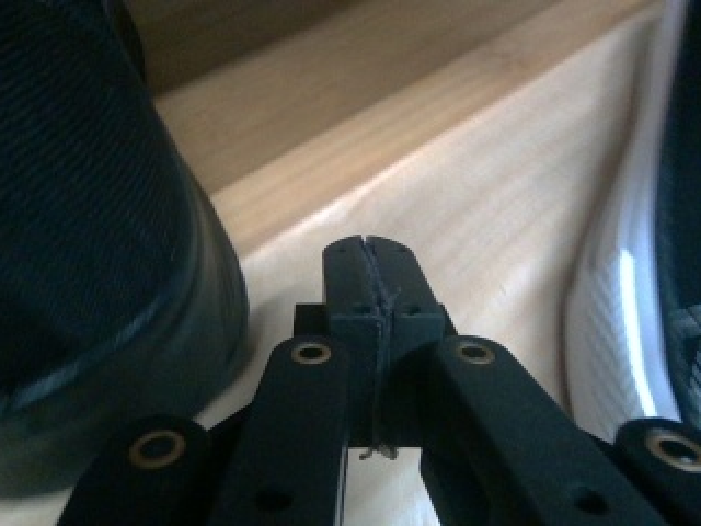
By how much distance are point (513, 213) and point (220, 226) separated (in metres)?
0.099

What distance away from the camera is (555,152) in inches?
7.15

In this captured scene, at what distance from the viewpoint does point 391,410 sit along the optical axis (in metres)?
0.083

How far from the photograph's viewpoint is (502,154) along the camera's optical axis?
18.0 cm

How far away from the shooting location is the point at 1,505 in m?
0.115

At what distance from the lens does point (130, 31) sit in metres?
0.194

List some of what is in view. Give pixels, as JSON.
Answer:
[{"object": "dark shoe", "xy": [18, 239]}]

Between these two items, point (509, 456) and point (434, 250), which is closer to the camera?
point (509, 456)

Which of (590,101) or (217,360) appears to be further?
(590,101)

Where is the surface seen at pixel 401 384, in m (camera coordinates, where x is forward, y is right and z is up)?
(0.082, 0.009, -0.021)

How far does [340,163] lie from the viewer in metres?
0.171

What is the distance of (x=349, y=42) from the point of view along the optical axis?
0.669 ft

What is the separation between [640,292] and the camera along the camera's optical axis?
14.6 centimetres

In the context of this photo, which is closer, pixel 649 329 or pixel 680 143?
pixel 649 329

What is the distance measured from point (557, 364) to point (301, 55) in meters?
0.153

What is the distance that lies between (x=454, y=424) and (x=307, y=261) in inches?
3.79

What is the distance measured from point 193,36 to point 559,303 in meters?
0.182

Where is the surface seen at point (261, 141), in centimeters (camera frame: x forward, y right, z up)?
(17.5, -3.3, 4.5)
